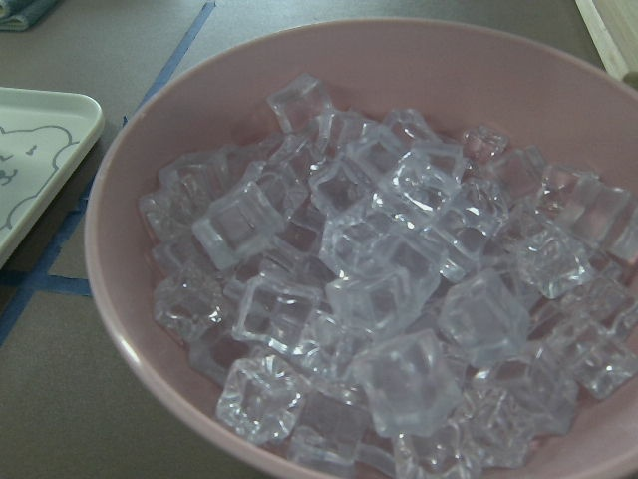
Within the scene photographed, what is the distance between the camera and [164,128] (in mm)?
182

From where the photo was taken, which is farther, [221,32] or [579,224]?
[221,32]

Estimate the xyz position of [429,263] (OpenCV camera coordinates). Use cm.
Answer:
(4.1, 0.8, 17.3)

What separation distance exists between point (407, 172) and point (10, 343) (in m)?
0.202

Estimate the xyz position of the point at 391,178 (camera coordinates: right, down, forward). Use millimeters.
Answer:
(29, -26, 187)

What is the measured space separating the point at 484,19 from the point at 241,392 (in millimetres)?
404

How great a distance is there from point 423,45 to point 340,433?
0.569 ft

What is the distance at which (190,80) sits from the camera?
0.621 ft

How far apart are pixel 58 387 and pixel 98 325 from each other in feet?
0.106

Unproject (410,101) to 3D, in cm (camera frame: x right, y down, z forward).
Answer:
(4.5, -7.0, 23.1)

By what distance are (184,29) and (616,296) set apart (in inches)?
15.51

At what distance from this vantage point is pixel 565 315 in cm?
16.8

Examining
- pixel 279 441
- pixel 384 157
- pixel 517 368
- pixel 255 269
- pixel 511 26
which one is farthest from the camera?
pixel 511 26

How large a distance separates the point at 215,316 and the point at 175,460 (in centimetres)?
7.0

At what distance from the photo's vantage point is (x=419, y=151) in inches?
7.65

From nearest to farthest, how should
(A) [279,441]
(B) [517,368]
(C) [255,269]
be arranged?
(A) [279,441], (B) [517,368], (C) [255,269]

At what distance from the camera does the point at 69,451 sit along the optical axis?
19.0cm

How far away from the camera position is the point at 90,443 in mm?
192

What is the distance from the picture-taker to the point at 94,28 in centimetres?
41.6

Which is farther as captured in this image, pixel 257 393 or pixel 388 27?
pixel 388 27

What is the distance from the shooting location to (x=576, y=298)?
169 mm

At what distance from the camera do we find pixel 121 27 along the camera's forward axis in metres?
0.417

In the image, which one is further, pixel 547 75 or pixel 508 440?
pixel 547 75
